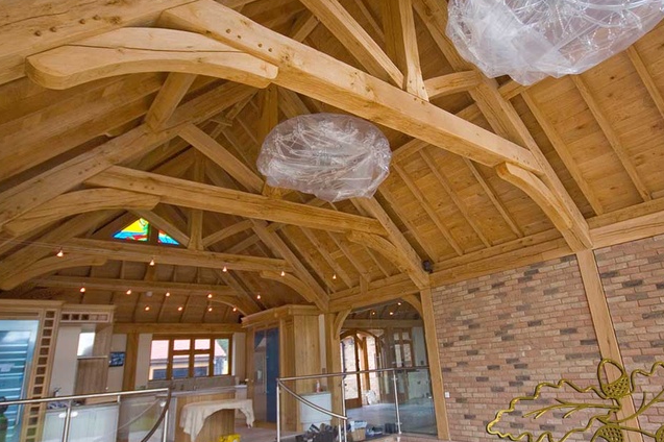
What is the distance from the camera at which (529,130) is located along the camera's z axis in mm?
5120

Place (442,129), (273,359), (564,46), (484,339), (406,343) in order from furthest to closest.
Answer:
1. (273,359)
2. (406,343)
3. (484,339)
4. (442,129)
5. (564,46)

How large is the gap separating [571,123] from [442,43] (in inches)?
66.2

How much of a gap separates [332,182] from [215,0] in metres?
1.97

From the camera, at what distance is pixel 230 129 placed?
24.2 ft

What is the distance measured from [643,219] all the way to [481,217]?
1.98 metres

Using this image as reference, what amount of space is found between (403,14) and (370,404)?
7.68 metres

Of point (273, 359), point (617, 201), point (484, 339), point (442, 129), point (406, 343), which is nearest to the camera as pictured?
point (442, 129)

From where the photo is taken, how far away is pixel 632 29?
2376 mm

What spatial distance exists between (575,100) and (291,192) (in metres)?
4.42

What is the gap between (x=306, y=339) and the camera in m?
9.82

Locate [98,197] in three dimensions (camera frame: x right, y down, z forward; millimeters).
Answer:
(-2610, -270, 5239)

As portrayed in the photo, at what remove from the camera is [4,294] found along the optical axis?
9.02 m

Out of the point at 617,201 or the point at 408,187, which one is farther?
the point at 408,187

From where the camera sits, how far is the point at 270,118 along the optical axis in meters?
5.99

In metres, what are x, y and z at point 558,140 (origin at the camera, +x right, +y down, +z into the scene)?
(2.57, -0.92, 4.92)

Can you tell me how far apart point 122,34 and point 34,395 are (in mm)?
7136

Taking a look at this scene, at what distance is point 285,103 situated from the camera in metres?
6.51

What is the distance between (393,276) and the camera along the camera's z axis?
8.13 m

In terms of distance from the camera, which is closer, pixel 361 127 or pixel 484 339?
pixel 361 127

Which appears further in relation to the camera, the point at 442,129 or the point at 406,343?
the point at 406,343

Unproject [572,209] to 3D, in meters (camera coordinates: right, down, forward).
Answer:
(2.89, -0.15, 5.22)

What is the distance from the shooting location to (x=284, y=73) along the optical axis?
3.03m
